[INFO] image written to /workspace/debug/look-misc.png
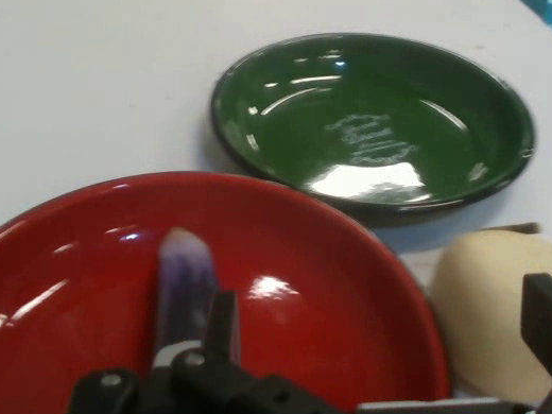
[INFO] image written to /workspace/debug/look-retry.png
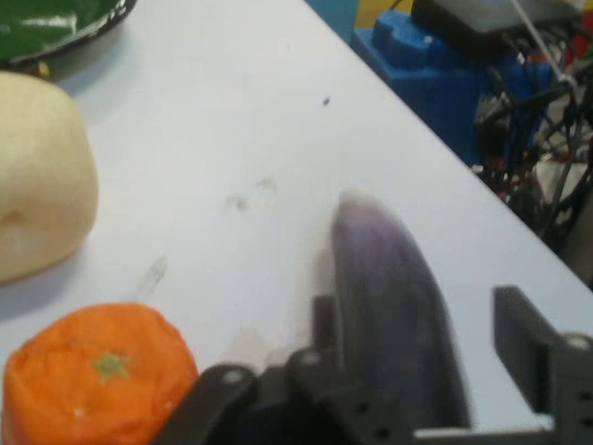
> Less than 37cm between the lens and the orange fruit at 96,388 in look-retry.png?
Yes.
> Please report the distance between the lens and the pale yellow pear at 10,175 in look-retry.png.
About 21cm from the camera.
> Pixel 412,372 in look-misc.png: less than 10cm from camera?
No.
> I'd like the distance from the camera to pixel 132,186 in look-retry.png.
About 30cm.
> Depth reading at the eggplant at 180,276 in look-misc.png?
It's about 32cm away.
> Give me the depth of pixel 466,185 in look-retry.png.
33cm from the camera.
